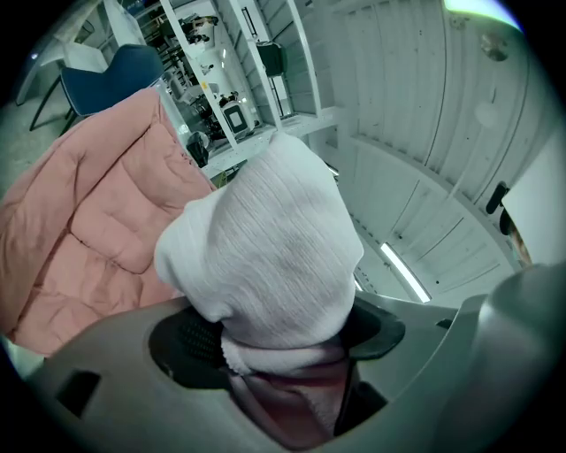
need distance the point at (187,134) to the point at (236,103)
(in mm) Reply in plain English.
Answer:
In the real scene, the point at (187,134) and the point at (236,103) are separated by 563 mm, point to point.
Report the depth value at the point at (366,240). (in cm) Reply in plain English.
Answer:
The camera sees the point at (366,240) at a depth of 276.2 cm.
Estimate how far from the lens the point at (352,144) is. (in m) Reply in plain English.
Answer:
Measured from the camera, the point at (352,144) is 1.882 m away.
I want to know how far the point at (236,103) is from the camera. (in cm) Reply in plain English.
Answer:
The point at (236,103) appears at a camera distance of 86.1 cm.
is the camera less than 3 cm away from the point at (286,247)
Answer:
no
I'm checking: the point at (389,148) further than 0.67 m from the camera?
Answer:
yes
